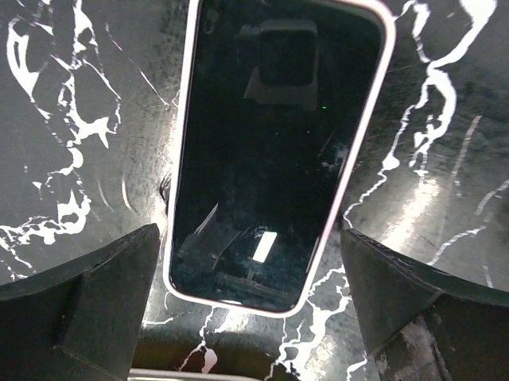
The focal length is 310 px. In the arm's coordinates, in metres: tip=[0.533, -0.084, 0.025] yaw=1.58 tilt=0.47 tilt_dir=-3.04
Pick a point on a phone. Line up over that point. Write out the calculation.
Phone: at (283, 75)
Where the gripper would land: (251, 233)
Error right in the image ≈ 0.013 m
Error up in the image ≈ 0.072 m
Image right, in the arm's axes = (cos(yaw), sin(yaw)) = (cos(1.58), sin(1.58)) = (-0.009, 1.000)
Image up, in the arm's axes = (-sin(yaw), cos(yaw)) = (-1.000, -0.009)
Move = error right × image right + error up × image up = 0.013 × (-0.009, 1.000) + 0.072 × (-1.000, -0.009) = (-0.072, 0.012) m
Goal = tip + move = (0.533, -0.084) + (-0.072, 0.012) = (0.461, -0.072) m
Distance to move = √((-0.072)² + 0.012²) = 0.073 m
Lined up to begin with (within 0.02 m)? 0.073 ≥ 0.02, so no
